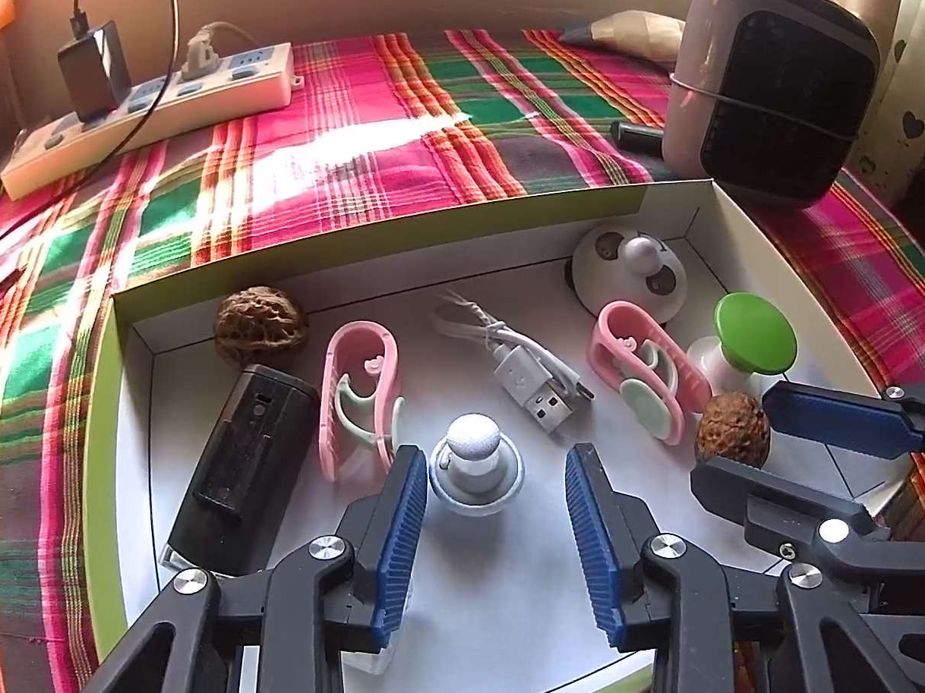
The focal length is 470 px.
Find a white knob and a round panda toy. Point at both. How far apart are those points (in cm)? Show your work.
White knob: pixel (475, 438), depth ≈ 10.9 cm
Round panda toy: pixel (626, 263), depth ≈ 16.2 cm
Difference in the image plane ≈ 7.3 cm
Depth difference = 16.2 - 10.9 = 5.3 cm
Distance = √(difference in the image plane² + depth difference²) = √(7.3² + 5.3²) = 9.0 cm
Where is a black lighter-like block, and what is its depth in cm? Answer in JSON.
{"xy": [234, 506], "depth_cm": 9.8}
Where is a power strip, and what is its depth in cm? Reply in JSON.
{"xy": [255, 81], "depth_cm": 24.0}
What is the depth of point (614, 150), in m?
0.256
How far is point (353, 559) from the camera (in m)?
0.076
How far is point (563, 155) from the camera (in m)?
0.238
